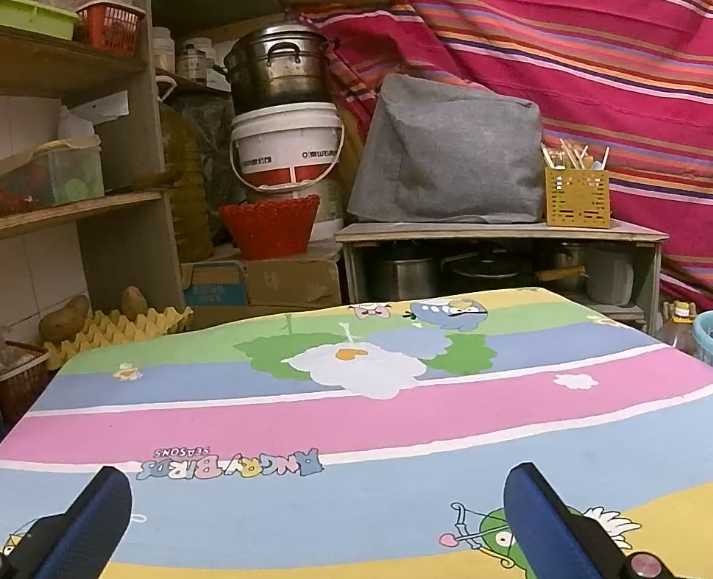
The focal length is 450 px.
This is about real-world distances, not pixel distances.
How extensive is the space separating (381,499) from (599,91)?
1337 mm

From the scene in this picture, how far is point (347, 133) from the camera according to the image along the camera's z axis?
49.69 inches

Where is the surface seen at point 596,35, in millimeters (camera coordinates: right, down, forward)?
(743, -794, 1093)

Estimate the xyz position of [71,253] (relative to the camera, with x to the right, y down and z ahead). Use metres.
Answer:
(-0.655, -0.101, 0.908)

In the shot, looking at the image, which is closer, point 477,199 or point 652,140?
point 477,199

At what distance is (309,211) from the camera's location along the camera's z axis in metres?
0.997

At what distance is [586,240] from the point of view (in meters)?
1.035

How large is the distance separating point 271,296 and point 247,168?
43.0 cm

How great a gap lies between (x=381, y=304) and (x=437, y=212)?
535 millimetres

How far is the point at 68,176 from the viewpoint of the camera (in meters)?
0.672

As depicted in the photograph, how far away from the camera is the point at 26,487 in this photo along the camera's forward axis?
0.849 feet

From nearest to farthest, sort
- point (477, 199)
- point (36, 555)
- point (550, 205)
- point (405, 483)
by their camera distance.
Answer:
point (36, 555)
point (405, 483)
point (550, 205)
point (477, 199)

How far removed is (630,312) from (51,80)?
4.492ft

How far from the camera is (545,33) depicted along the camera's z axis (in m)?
1.118

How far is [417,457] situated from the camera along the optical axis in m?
0.295

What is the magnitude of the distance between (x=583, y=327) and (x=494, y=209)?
1.844 feet

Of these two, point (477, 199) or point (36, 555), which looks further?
point (477, 199)

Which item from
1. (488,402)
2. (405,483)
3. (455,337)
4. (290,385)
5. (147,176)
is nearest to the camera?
(405,483)

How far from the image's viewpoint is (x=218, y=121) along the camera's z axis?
122.6 centimetres

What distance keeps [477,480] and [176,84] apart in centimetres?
115.8

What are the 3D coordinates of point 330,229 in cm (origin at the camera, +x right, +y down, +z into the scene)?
(-6.9, -16.0, 121.2)

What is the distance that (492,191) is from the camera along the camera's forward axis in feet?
3.285

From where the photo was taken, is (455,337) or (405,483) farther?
(455,337)
